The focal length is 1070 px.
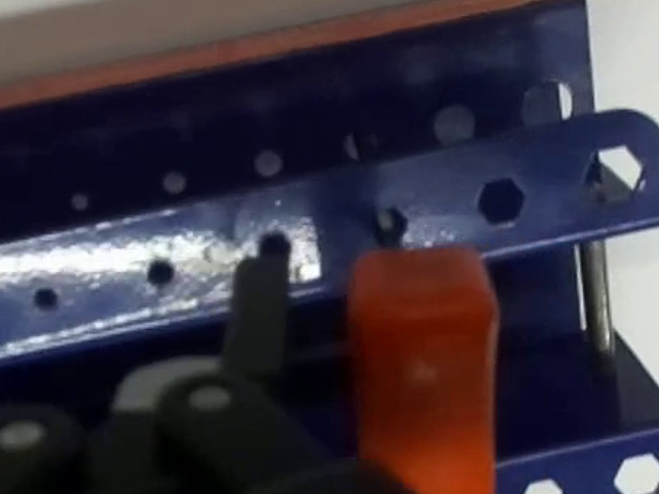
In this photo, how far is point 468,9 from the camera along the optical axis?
0.20 metres

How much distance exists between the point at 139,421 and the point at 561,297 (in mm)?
124

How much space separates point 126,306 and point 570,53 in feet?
0.31

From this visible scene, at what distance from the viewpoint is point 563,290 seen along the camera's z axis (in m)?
0.23

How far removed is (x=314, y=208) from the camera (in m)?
0.18

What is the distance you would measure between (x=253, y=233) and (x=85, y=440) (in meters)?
0.07

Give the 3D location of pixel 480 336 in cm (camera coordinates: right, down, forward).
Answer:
(2.1, 1.3, 15.2)

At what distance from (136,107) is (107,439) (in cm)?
9.1

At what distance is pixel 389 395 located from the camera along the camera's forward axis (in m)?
0.15

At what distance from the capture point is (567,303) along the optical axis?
0.23m

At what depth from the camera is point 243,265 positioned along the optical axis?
6.32 inches

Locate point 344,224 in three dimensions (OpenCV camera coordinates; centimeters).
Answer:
(0.3, -0.4, 18.6)

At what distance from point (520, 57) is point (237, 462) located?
0.385ft

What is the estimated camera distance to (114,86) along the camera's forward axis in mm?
198

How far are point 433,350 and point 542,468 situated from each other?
5.6cm

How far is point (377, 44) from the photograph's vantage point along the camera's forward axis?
0.646 ft

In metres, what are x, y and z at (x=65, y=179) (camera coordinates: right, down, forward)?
(-0.049, -0.012, 0.200)

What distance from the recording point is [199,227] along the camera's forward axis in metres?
0.18
